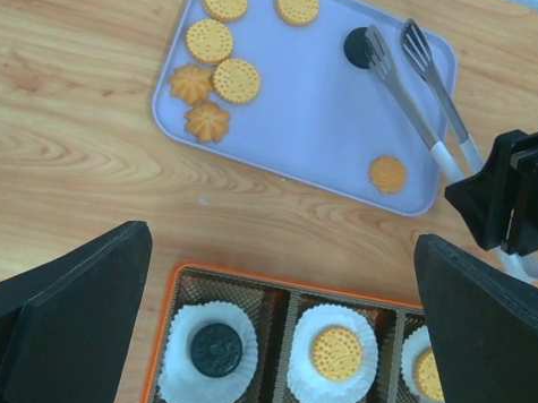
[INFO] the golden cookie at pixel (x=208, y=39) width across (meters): 0.047
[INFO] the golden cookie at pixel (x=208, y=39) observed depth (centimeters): 48.8
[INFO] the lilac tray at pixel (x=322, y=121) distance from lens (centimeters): 51.5
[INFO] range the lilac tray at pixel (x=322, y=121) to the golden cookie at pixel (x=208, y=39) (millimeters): 143
